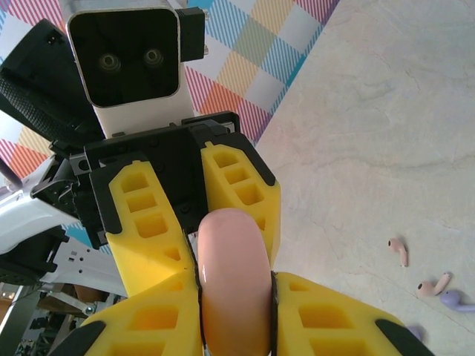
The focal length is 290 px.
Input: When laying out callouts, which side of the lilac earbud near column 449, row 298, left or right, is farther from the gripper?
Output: Right.
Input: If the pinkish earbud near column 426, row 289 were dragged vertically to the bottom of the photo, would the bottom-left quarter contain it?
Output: No.
